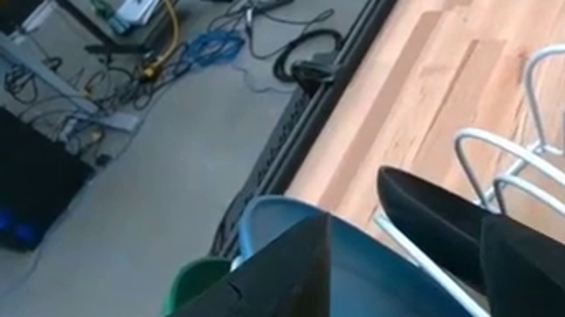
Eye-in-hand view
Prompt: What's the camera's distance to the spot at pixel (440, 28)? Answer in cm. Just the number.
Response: 64.6

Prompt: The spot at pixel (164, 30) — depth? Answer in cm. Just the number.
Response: 317.1

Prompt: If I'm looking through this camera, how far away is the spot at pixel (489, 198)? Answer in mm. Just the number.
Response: 466

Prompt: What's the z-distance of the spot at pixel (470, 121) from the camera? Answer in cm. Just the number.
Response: 53.6

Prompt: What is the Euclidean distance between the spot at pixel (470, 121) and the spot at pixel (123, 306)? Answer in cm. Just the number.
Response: 181.0

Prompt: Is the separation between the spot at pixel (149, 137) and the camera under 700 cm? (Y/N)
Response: Y

